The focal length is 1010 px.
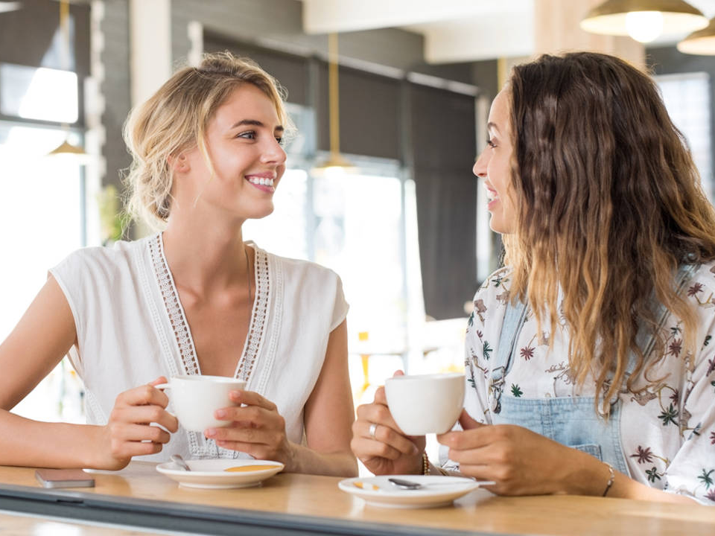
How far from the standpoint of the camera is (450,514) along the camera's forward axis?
45.9 inches

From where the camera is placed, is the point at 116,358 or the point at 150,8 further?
the point at 150,8

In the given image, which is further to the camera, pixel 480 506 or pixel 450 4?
pixel 450 4

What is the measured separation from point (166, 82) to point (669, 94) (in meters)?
10.5

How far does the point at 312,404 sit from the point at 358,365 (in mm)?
7796

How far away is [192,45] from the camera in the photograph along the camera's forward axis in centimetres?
885

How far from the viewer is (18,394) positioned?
1794 millimetres

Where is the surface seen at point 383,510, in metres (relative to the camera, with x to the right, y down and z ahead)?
(0.03, 0.28, 1.18)

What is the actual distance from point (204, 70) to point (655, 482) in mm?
1218

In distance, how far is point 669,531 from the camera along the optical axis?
3.56 ft

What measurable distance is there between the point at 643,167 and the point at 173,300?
957 millimetres

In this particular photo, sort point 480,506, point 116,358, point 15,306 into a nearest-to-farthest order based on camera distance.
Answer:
point 480,506
point 116,358
point 15,306

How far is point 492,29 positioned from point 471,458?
10.8 meters

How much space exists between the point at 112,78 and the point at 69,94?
0.53 m

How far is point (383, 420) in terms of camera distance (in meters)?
1.43

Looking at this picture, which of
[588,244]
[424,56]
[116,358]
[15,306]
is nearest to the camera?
[588,244]

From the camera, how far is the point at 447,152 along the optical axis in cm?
1251

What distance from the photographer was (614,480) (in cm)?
142

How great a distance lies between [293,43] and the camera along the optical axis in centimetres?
987

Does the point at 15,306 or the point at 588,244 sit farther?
the point at 15,306

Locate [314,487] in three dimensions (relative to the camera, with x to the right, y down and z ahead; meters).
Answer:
(-0.06, 0.29, 1.35)

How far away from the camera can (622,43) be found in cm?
488

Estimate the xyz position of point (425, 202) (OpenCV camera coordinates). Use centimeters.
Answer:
(82, -78, 1216)
